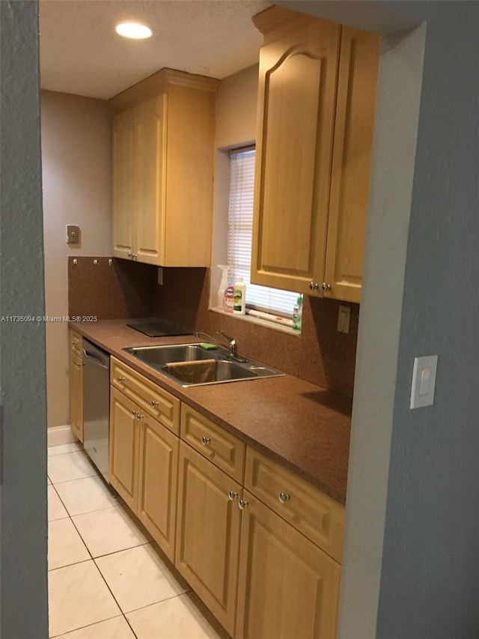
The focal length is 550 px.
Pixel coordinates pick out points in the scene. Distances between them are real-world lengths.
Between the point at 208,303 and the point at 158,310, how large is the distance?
0.79 m

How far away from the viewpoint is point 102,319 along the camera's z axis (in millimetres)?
3824

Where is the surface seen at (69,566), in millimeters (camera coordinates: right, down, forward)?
(-776, 1130, 2510)

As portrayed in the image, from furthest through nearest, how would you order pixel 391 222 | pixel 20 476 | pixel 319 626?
1. pixel 319 626
2. pixel 391 222
3. pixel 20 476

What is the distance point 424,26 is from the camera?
1.14 metres

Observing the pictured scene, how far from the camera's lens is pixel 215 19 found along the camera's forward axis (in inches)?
84.4

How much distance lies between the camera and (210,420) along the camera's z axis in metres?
2.03

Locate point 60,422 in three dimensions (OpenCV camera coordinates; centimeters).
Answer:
(-125, 72, 383)

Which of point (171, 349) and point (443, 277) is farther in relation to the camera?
point (171, 349)

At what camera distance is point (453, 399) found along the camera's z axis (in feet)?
4.51

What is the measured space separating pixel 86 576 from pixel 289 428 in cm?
128

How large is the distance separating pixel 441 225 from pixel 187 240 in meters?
2.02

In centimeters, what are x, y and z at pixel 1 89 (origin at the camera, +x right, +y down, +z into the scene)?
(-34, -32, 77)

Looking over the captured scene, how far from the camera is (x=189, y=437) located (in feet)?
7.22

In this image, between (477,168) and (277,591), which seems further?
(277,591)

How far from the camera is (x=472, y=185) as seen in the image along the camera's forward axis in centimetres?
129

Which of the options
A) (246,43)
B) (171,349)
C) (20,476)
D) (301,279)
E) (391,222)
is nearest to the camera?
(20,476)

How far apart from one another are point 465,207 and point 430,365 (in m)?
0.38

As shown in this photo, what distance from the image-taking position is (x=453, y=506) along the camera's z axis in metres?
1.44

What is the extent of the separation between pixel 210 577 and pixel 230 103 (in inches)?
90.0

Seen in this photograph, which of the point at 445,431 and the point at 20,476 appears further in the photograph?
the point at 445,431

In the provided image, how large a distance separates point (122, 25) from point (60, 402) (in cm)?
249

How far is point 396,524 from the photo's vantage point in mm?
1315
